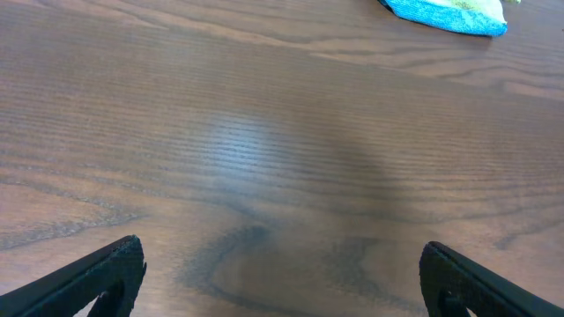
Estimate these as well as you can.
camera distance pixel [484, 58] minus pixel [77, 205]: 15.8 cm
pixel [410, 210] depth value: 21.6 cm
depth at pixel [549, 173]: 26.1 cm
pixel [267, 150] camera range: 22.0 cm
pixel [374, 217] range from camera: 20.8 cm
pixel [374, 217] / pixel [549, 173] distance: 19.0 cm
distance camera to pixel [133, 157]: 19.9 cm
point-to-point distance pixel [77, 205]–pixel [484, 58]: 42.7 cm
